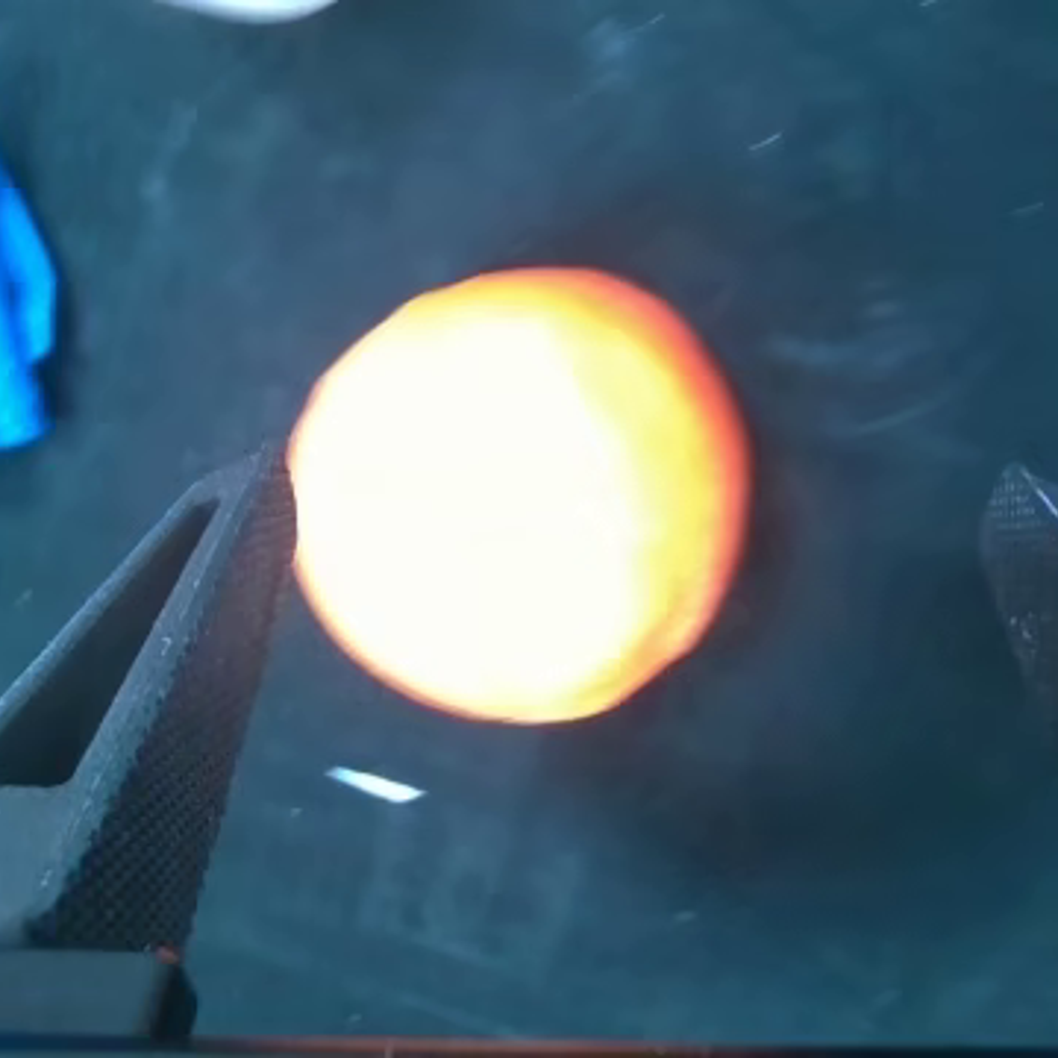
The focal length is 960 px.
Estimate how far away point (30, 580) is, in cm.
21.6
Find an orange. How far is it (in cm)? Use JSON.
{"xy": [518, 456], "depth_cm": 13.5}
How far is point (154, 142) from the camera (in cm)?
17.5
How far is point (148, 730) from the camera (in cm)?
8.2
